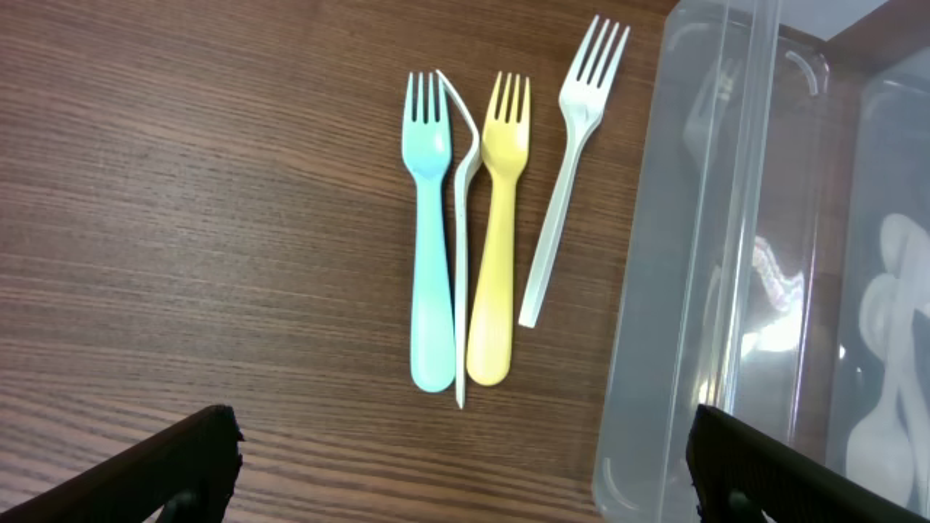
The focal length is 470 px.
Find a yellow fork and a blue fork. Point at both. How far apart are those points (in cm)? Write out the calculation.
Yellow fork: at (504, 137), depth ≈ 24.9 cm
Blue fork: at (427, 130), depth ≈ 24.1 cm
Difference in the image plane ≈ 4.0 cm
Depth difference = 24.9 - 24.1 = 0.8 cm
Distance = √(difference in the image plane² + depth difference²) = √(4.0² + 0.8²) = 4.1 cm
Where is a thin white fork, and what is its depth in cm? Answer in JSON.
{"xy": [586, 87], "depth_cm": 26.0}
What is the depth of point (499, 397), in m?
0.238
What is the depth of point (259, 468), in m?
0.216
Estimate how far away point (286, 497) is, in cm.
21.7
